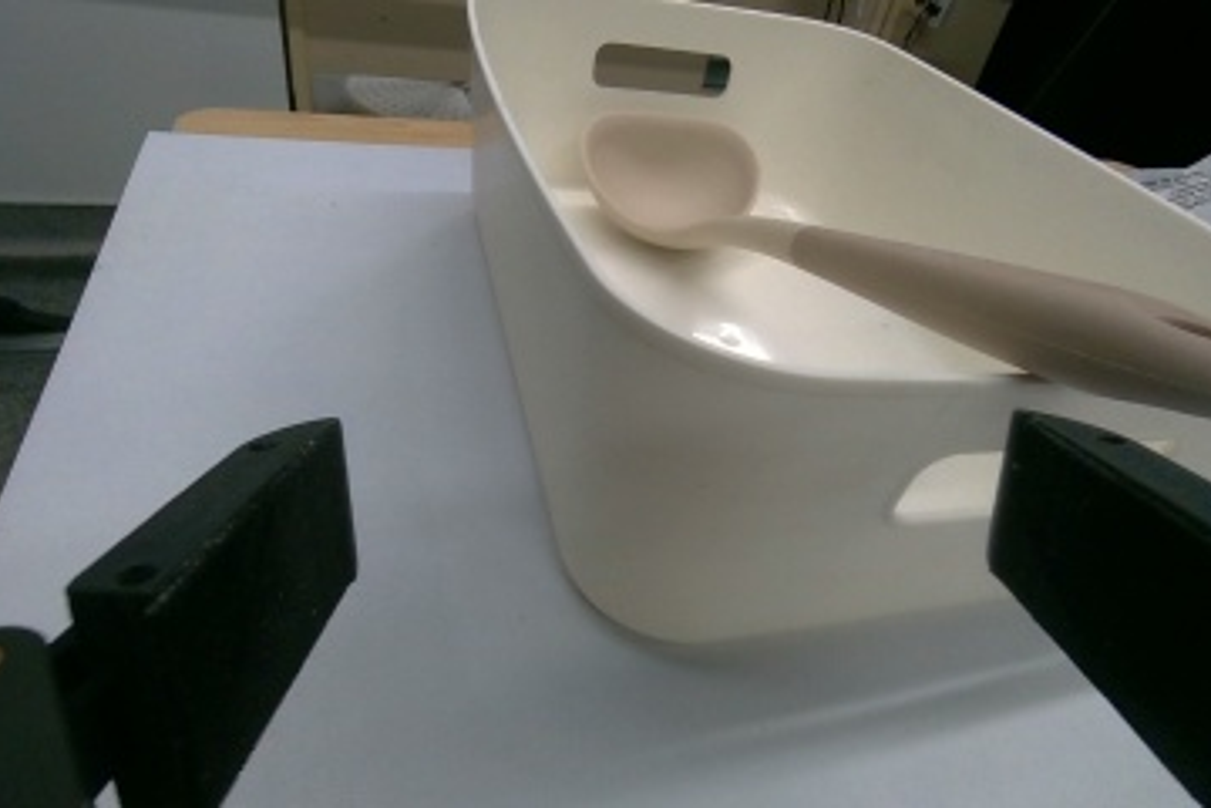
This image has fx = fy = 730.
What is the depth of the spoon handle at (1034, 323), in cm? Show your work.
True size ≈ 1.6 cm
Endpoints: (1022, 369), (1048, 275)
Apparent size = sqrt((1048 - 1022)^2 + (369 - 275)^2) = 98 px
Depth = focal length * true size / apparent size = 730 * 1.6 / 98 = 11.9 cm
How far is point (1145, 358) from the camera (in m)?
0.10
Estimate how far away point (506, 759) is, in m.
0.16
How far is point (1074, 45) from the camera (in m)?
1.31
